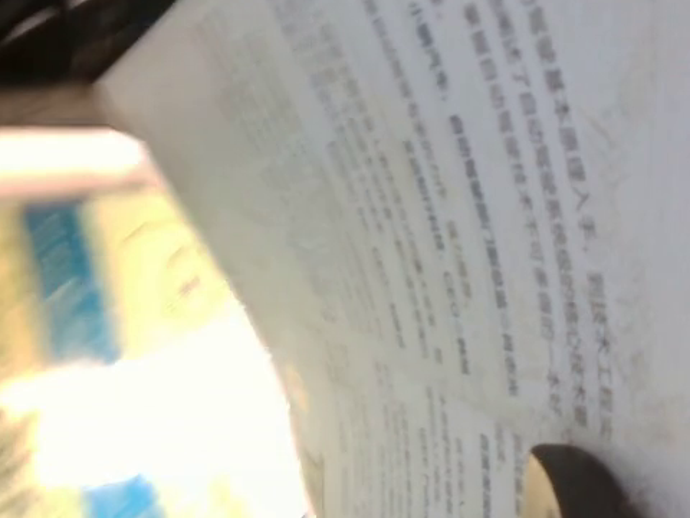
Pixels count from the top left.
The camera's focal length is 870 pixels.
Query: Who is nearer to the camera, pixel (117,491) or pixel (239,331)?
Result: That would be pixel (117,491).
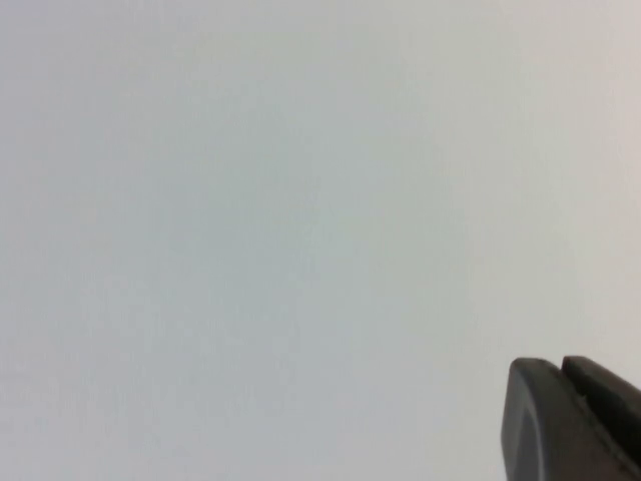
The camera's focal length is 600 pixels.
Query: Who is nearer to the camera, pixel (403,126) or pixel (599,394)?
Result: That would be pixel (599,394).
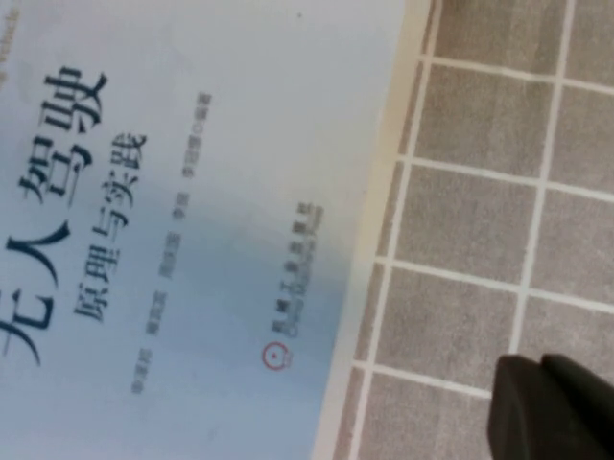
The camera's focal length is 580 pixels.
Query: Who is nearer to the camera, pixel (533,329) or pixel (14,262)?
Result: That would be pixel (14,262).
